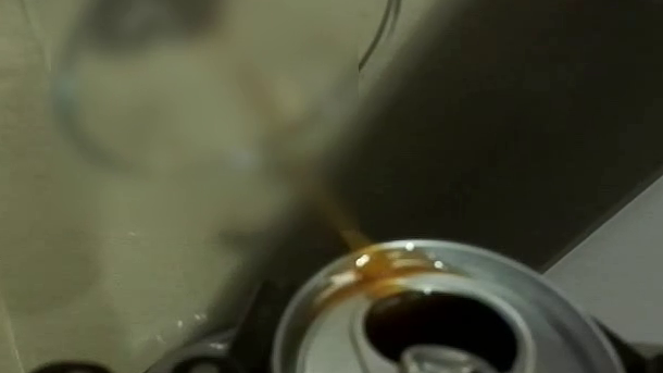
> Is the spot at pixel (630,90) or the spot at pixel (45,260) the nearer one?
spot at pixel (45,260)
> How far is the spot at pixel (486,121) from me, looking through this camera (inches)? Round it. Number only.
24
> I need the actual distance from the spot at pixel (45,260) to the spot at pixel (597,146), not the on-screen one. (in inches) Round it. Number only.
15
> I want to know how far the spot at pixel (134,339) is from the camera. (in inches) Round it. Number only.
25
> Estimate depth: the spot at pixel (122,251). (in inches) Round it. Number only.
20
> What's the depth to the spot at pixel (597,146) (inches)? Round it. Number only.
24
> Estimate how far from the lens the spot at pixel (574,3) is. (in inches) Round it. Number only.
21
